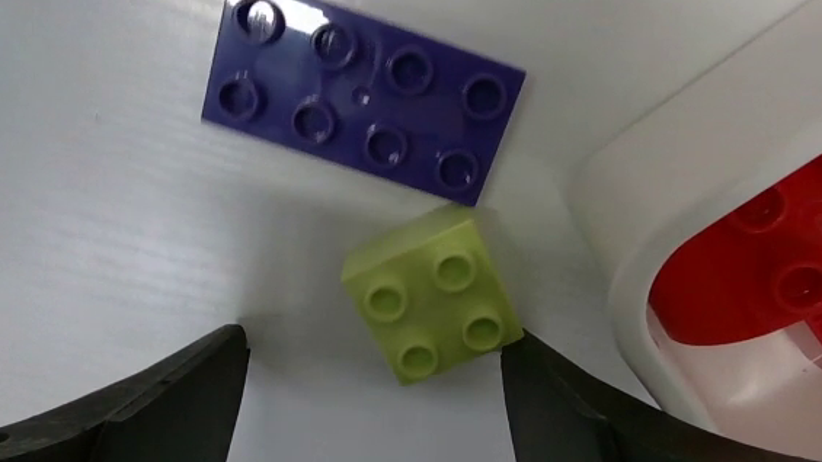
Distance from the fingertips to the lime green lego: 3.0 centimeters.
